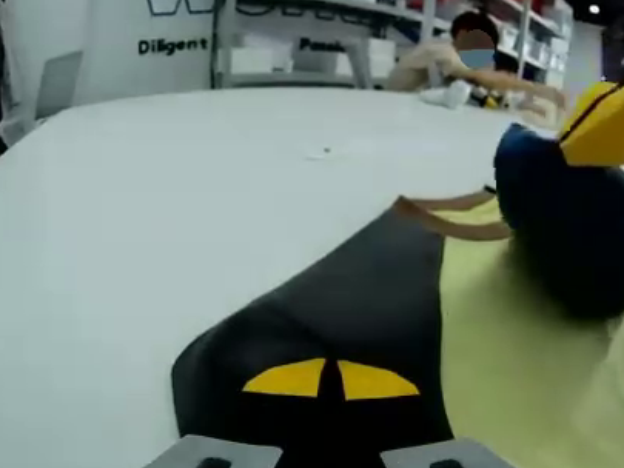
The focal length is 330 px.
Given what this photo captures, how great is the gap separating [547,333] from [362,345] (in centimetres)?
9.8

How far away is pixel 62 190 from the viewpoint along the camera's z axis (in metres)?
0.249

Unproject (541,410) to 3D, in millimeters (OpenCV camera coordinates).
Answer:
(90, 73, 93)

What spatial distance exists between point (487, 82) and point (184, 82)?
2044 mm

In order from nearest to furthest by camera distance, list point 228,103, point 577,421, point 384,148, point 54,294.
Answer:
point 577,421
point 54,294
point 384,148
point 228,103

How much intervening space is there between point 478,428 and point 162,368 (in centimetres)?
12.6

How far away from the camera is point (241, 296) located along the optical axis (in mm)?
161

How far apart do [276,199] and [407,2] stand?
3.100 meters

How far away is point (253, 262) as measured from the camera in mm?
186

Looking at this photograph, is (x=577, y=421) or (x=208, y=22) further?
(x=208, y=22)

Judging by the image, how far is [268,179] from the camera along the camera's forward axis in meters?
0.289

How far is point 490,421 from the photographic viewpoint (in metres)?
0.095

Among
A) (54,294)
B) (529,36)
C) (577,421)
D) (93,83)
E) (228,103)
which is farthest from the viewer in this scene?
(529,36)

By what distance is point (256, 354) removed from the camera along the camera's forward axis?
4.79 inches

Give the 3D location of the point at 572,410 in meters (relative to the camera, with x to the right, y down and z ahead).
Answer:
(0.108, 0.078, 0.090)

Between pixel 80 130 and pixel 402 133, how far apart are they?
548 mm

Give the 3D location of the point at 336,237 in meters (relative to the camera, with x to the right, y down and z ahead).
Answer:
(0.016, 0.002, 0.212)

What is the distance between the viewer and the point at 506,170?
119 mm

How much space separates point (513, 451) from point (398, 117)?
61.8 cm

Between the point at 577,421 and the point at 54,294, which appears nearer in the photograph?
the point at 577,421

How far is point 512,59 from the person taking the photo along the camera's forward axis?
2832 millimetres

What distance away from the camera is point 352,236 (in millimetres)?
208

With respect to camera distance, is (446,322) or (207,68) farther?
(207,68)
